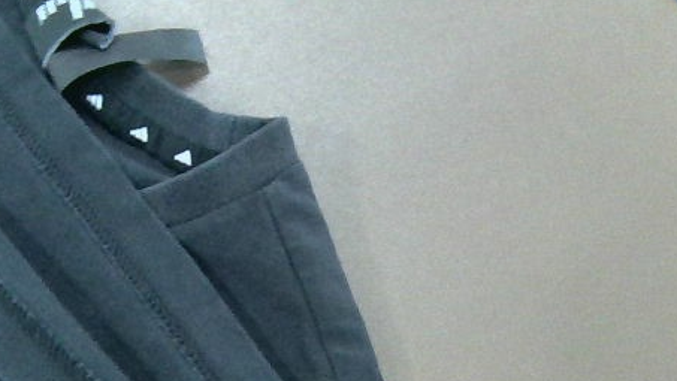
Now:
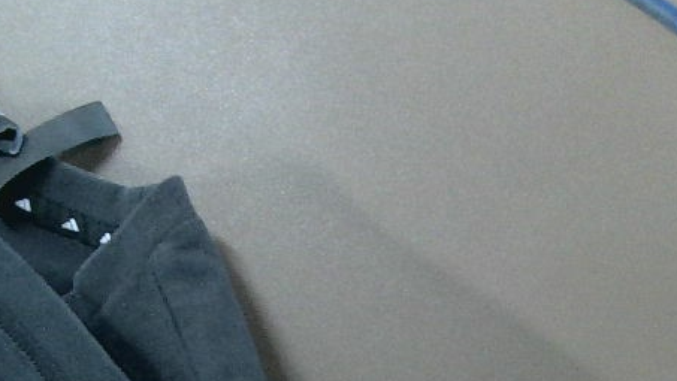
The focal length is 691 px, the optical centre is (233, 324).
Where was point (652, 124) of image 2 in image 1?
out of view
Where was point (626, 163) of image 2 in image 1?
out of view
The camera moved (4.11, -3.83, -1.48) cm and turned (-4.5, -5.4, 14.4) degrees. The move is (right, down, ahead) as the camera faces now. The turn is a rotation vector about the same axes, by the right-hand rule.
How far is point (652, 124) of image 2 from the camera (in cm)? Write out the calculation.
Same point in image 1: out of view, so can't triangulate
Depth ≈ 21.1 cm
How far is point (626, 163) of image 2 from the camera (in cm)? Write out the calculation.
Same point in image 1: out of view, so can't triangulate
Depth ≈ 21.2 cm
